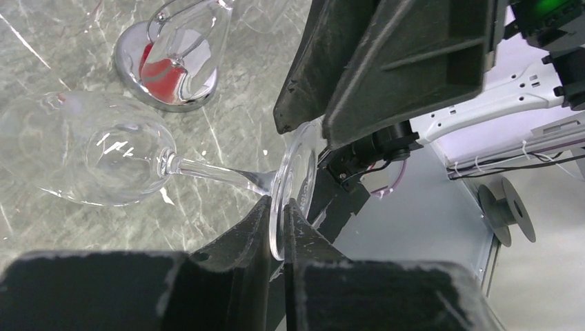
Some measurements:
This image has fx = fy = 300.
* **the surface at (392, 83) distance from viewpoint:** 117 millimeters
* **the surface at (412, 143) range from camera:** 505 millimeters
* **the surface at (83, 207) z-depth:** 349 millimeters
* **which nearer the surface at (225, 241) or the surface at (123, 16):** the surface at (225, 241)
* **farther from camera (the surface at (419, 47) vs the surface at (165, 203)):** the surface at (165, 203)
